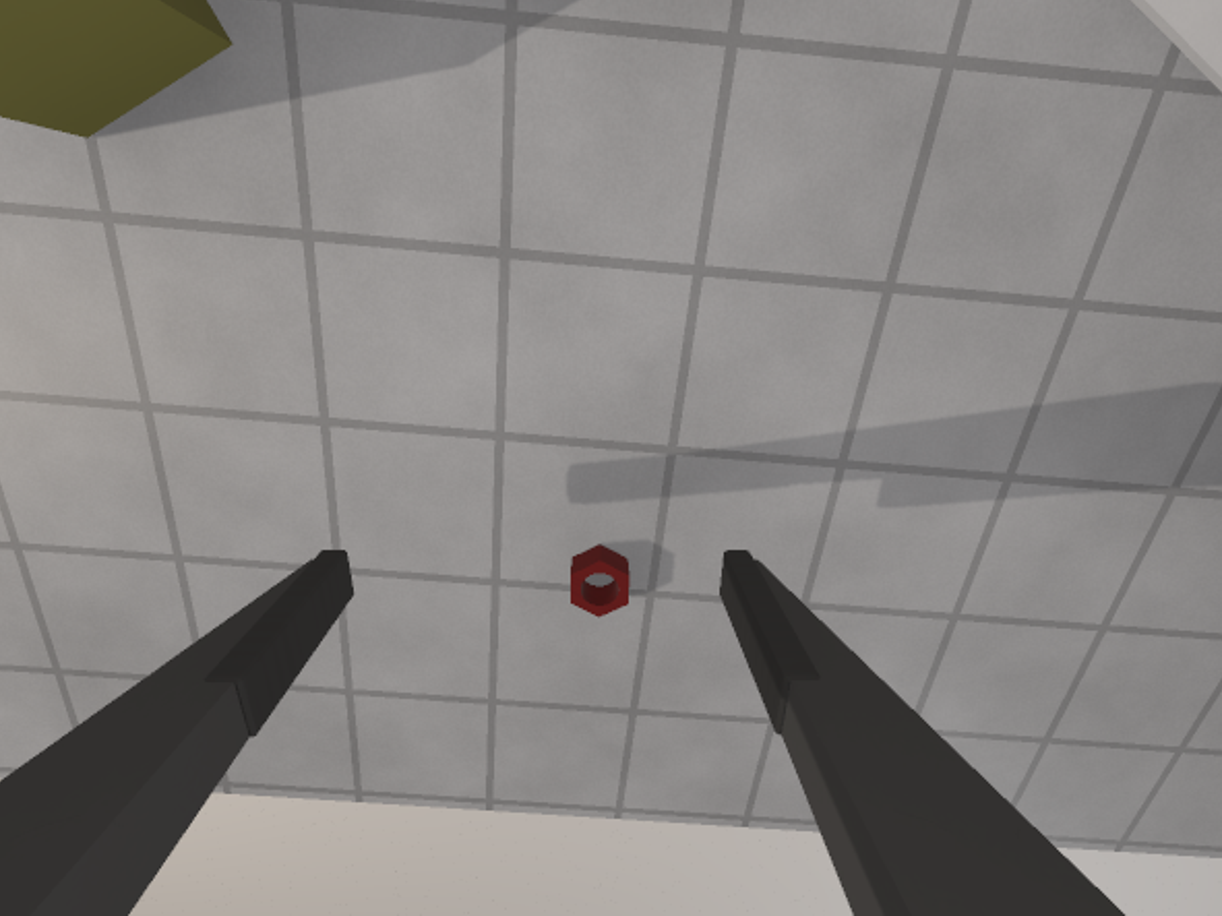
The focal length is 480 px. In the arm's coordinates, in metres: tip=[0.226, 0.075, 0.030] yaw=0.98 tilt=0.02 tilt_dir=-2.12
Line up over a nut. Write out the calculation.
Nut: at (600, 594)
Where the gripper would land: (550, 502)
Gap right in the image ≈ 0.015 m
Gap up in the image ≈ -0.027 m
Image right, in the arm's axes = (cos(yaw), sin(yaw)) = (cos(0.98), sin(0.98)) = (0.557, 0.830)
Image up, in the arm's axes = (-sin(yaw), cos(yaw)) = (-0.830, 0.557)
Move = gap right × image right + gap up × image up = 0.015 × (0.557, 0.830) + (-0.027) × (-0.830, 0.557) = (0.031, -0.003) m
New position = tip + move = (0.226, 0.075) + (0.031, -0.003) = (0.257, 0.072) m
Distance to move = √(0.031² + (-0.003)²) = 0.031 m
Already lined up (within 0.02 m)? 0.031 ≥ 0.02, so no
